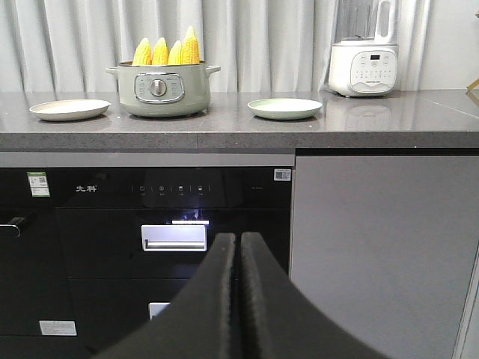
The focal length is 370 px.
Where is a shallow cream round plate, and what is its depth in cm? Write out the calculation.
Pixel: (298, 111)
Endpoints: (250, 108), (318, 108)
Span in pixels = 318 − 250 = 68 px
Real span ≈ 17.1 cm
Distance from the camera = focal length × real span ÷ span in pixels = 370 × 17.1 ÷ 68 = 93.0 cm
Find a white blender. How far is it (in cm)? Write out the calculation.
Pixel: (363, 66)
Endpoints: (332, 48), (397, 48)
Span in pixels = 397 − 332 = 65 px
Real span ≈ 20.2 cm
Distance from the camera = focal length × real span ÷ span in pixels = 370 × 20.2 ÷ 65 = 115.0 cm
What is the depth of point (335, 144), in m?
0.84
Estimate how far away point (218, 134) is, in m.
0.84
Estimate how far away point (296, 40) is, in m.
1.37
